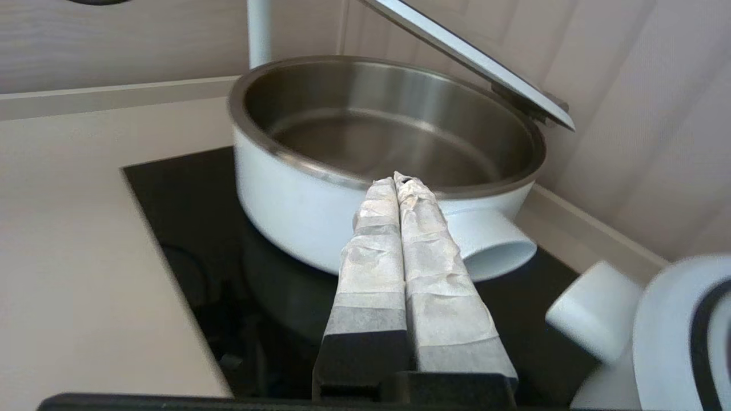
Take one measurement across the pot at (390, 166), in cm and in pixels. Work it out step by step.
True size ≈ 27.1 cm
Edge pixels: (235, 160), (537, 173)
Apparent size = √((537 − 235)² + (173 − 160)²) = 302 px
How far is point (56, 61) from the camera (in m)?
0.51
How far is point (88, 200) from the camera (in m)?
0.37
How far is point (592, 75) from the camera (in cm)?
41.9
